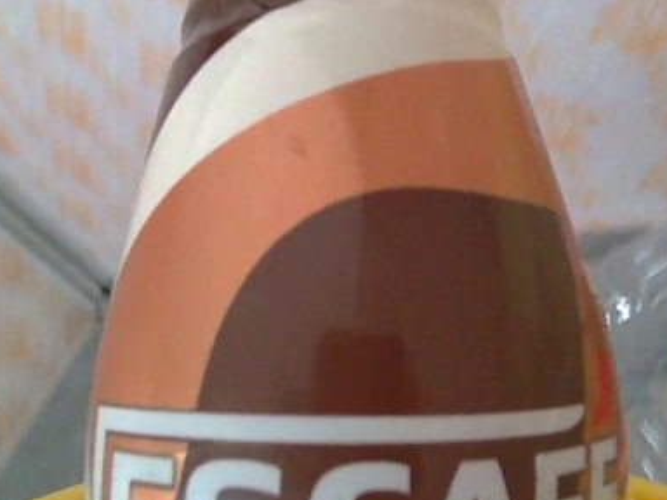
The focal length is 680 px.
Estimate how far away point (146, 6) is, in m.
0.498
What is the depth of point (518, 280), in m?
0.061
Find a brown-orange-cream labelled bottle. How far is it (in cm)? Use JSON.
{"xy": [355, 438], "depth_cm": 5.5}
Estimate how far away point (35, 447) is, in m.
0.678
